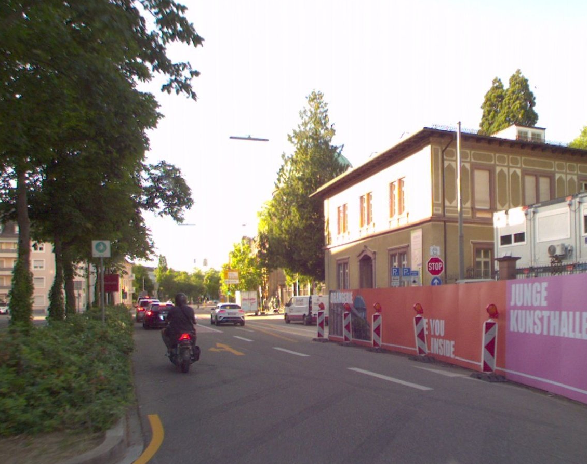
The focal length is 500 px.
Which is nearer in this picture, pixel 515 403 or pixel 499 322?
pixel 515 403

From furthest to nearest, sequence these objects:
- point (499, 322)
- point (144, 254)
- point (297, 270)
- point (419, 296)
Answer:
point (297, 270) → point (144, 254) → point (419, 296) → point (499, 322)

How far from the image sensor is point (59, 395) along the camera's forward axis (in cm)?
616

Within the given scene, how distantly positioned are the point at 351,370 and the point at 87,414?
6093 millimetres

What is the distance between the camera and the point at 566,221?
1999cm

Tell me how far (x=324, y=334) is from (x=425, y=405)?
16550 millimetres

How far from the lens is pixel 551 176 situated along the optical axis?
29.6 m

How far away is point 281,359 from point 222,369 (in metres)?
2.30

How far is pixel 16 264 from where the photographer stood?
1211 cm

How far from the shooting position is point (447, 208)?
27046 mm

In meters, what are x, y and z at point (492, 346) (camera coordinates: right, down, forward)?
(4.06, 2.29, 9.75)

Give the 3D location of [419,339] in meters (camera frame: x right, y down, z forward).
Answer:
(3.41, 2.85, 13.11)

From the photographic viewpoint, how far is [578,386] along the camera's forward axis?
23.3 feet

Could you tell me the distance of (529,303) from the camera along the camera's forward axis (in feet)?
28.9

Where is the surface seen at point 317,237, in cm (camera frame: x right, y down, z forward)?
(213, 50, 4271)

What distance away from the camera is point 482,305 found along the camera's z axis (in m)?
10.5

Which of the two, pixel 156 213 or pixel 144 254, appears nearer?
pixel 156 213

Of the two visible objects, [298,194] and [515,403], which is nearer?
[515,403]

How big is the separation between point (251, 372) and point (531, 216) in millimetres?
16790

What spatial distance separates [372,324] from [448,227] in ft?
44.3

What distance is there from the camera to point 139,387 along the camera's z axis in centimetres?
860

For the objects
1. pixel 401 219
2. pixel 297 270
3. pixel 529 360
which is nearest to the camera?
pixel 529 360

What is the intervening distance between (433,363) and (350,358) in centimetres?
214
